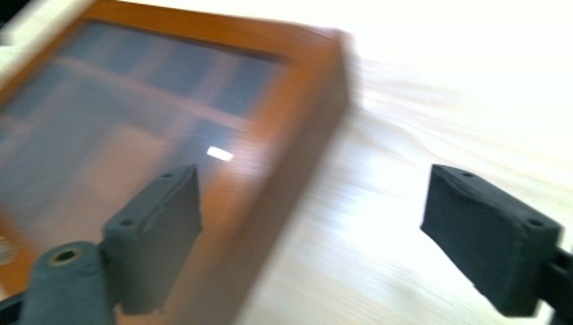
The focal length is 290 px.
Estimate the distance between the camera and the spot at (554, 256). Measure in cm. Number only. 6.4
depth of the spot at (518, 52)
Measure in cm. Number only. 19.5
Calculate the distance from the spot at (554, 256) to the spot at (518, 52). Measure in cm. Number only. 18.9
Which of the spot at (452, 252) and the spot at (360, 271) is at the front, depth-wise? spot at (452, 252)
